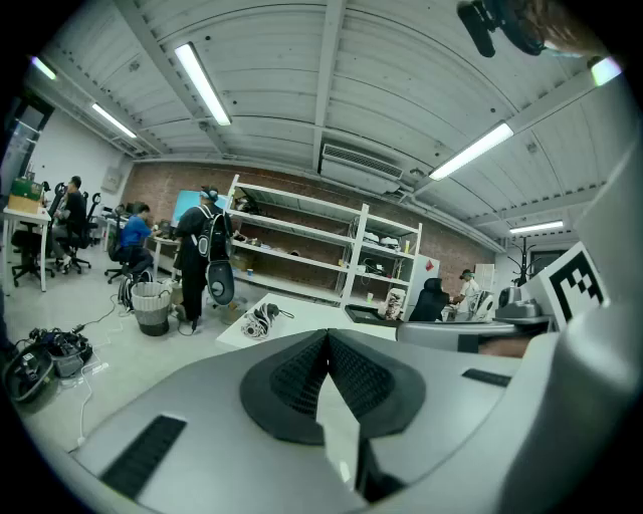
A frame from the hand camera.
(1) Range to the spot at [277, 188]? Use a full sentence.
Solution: The camera depth at the spot at [277, 188] is 2.59 m.
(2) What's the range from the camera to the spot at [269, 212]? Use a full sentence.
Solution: From the viewpoint of this photo, the spot at [269, 212] is 2.55 m away.
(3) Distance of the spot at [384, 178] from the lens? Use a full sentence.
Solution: The range from the camera to the spot at [384, 178] is 2.21 m.
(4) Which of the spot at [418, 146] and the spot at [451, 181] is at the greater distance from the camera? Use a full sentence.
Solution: Out of the spot at [418, 146] and the spot at [451, 181], the one further from the camera is the spot at [451, 181].
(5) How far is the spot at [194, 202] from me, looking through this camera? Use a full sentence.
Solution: The estimated depth of the spot at [194, 202] from the camera is 2.04 m.
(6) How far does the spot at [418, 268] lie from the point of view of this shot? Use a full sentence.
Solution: The camera is separated from the spot at [418, 268] by 2.19 m.
